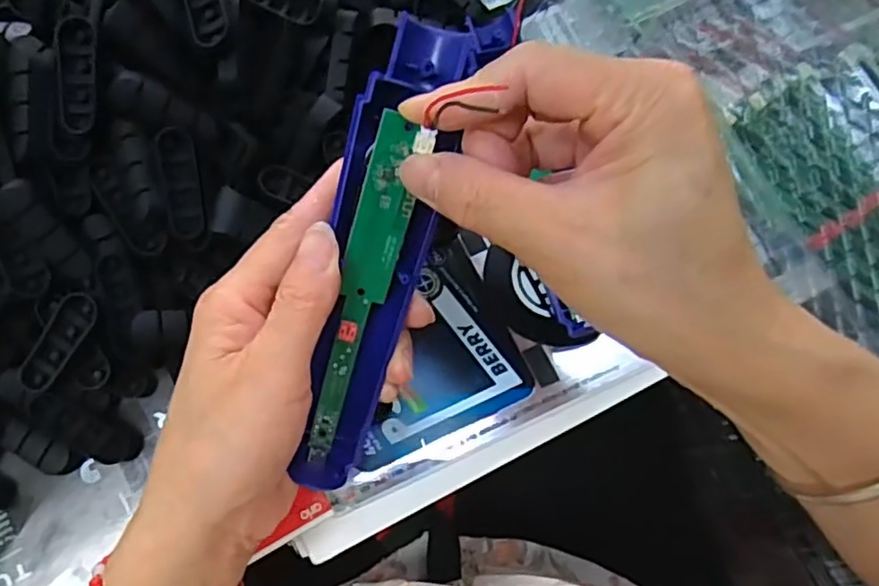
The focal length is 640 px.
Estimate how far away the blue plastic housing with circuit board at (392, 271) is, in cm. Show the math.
Opposite edges: (469, 25), (293, 482)
Real size: about 18.3 cm
Size in the image = sqrt((469 - 293)^2 + (482 - 25)^2) = 490 px
Depth = focal length * real size / size in the image = 640 * 18.3 / 490 = 23.9 cm
